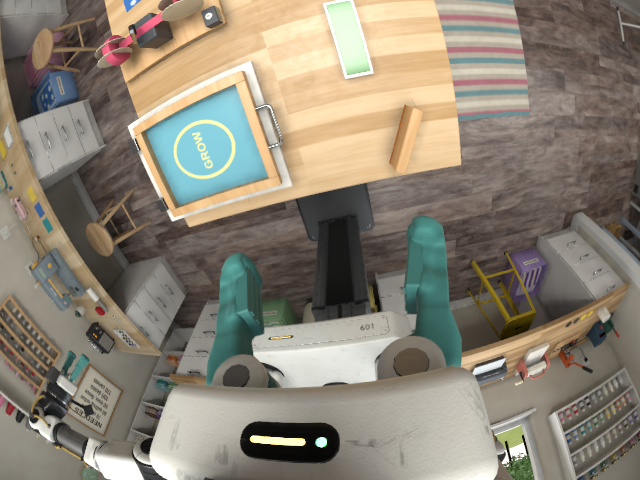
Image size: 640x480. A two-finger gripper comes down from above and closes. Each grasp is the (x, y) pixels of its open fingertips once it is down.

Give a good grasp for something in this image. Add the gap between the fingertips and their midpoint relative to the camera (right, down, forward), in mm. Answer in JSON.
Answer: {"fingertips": [[389, 140], [421, 137]], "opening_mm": 80, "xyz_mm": [201, -237, 555]}

